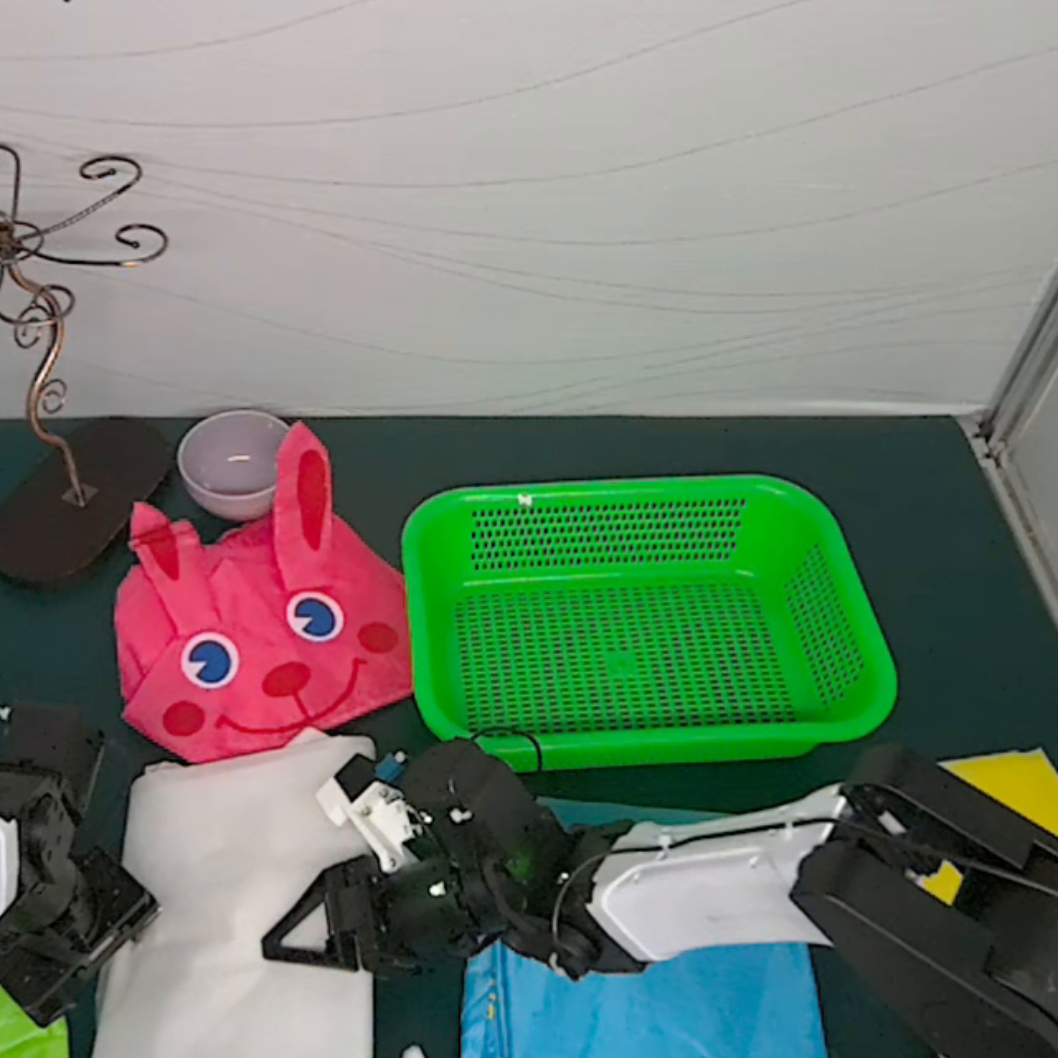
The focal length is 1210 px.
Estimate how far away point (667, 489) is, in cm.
105.9
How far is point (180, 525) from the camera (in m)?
1.127
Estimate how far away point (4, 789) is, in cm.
65.0
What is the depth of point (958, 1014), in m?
0.494
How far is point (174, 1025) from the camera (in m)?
0.820
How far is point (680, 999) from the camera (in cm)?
84.9
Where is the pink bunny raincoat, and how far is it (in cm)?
(241, 628), 105.4 cm
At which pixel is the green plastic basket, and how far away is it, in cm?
(642, 614), 108.8 cm
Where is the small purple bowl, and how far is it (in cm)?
(226, 449), 114.5 cm
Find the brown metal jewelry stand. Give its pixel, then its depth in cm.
(93, 481), 116.3 cm
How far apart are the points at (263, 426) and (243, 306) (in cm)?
12.0
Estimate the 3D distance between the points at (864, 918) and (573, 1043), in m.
0.378
